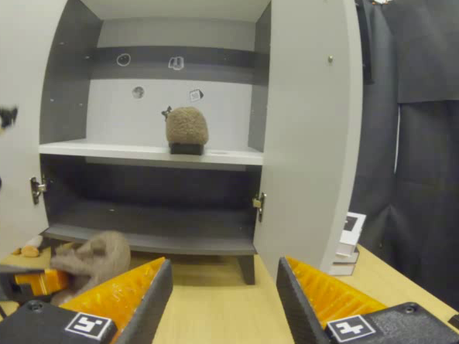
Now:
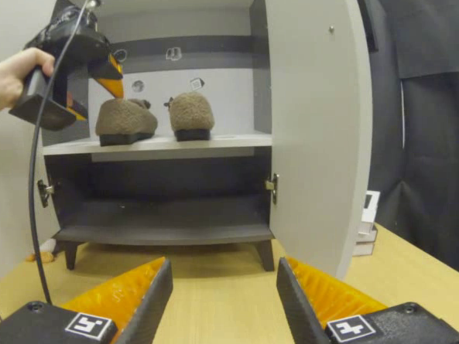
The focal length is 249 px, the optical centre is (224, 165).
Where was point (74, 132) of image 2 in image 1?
[71, 133]
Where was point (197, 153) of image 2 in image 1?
[190, 165]
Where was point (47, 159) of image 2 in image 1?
[42, 157]
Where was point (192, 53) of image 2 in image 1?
[194, 64]
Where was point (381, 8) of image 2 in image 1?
[387, 30]
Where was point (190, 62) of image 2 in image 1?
[192, 73]
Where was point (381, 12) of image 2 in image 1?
[387, 34]
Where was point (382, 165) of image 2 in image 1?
[372, 189]
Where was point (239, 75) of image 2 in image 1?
[238, 90]
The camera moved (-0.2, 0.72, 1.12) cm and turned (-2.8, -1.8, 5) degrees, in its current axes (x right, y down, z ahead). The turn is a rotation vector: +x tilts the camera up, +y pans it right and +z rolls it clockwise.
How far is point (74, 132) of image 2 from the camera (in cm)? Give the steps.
Same point in image 1: (71, 133)
Lens distortion: too large to triangulate
Depth by eye ≈ 56.3 cm
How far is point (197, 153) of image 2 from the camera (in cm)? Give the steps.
Same point in image 1: (190, 165)
Lens distortion: small
Without the rotation = (190, 165) rotated by (2.8, 1.8, -5) degrees = (198, 155)
Parallax in y = 155 - 153 = 2 px, too small to triangulate
Depth by eye ≈ 63.6 cm
